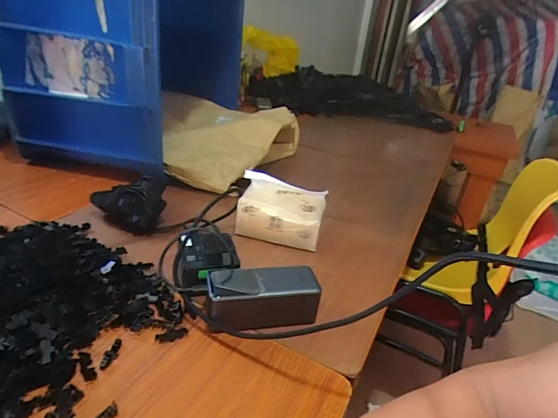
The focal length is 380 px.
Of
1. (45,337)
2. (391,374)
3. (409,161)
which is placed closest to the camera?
(45,337)

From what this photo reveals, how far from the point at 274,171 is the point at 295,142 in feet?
0.32

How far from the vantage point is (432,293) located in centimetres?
85.5

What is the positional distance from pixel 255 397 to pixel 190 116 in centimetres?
86.1

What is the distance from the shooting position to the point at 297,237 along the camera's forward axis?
590mm

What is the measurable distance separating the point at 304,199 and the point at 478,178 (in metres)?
1.14

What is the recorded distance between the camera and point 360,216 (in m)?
0.74

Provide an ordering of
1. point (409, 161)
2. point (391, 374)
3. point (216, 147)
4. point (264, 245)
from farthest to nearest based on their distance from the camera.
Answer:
point (409, 161)
point (391, 374)
point (216, 147)
point (264, 245)

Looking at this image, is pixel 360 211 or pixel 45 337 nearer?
pixel 45 337

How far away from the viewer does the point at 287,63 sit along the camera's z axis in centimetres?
203.8

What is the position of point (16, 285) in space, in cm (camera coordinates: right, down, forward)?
(-28.2, 8.3, 40.7)

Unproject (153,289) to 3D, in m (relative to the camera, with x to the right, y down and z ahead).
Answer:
(-0.153, 0.098, 0.462)

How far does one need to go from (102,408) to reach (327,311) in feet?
0.88

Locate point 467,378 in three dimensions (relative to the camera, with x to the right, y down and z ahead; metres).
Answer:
(0.145, 0.130, 0.290)

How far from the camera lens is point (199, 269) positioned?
0.46m

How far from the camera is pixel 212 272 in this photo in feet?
1.46

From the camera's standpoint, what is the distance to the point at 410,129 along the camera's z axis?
147.2cm

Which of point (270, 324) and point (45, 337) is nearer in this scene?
point (45, 337)

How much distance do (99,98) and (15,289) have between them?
40.9 centimetres

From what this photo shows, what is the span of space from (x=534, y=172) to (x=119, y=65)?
0.98 meters

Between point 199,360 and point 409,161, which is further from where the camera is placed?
point 409,161

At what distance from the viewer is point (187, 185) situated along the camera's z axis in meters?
0.74

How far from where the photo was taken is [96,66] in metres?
0.67
